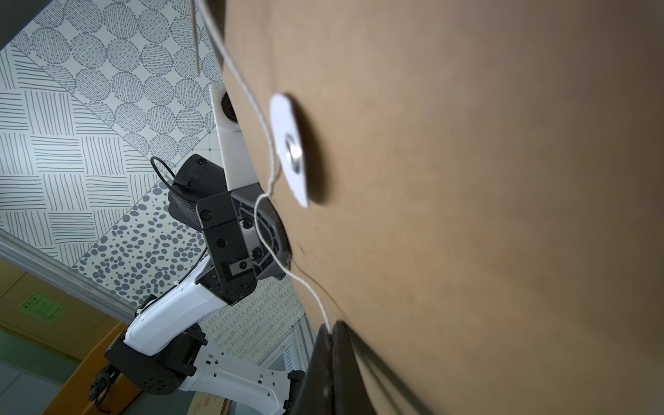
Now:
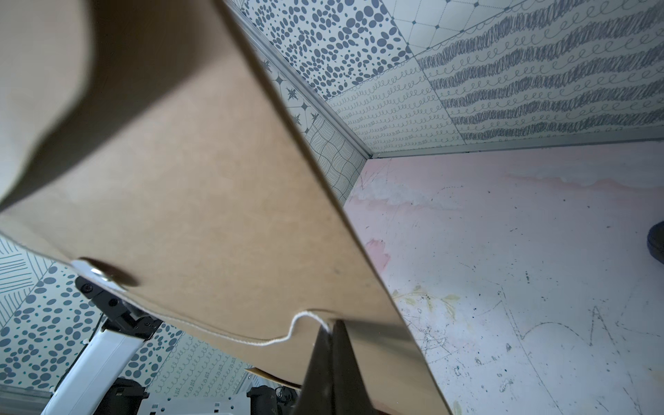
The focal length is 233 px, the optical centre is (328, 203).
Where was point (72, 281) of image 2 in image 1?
[158, 213]
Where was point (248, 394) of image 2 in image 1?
[289, 376]
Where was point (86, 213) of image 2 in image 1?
moved
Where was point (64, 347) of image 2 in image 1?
[143, 267]
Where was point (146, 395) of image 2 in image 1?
[205, 342]
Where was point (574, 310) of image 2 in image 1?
out of view
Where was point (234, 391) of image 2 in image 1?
[264, 354]
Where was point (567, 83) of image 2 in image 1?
out of view
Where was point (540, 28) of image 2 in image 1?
out of view
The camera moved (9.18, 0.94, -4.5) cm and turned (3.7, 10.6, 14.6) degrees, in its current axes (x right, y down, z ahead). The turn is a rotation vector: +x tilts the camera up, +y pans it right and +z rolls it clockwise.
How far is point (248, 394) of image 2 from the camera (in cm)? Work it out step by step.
Match in image 1: (289, 376)
Lens distortion: small, but non-square pixels can throw off triangulation
Depth ≈ 48.8 cm
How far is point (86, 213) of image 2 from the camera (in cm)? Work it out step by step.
Match in image 1: it moved, so can't triangulate
Depth ≈ 7.0 cm
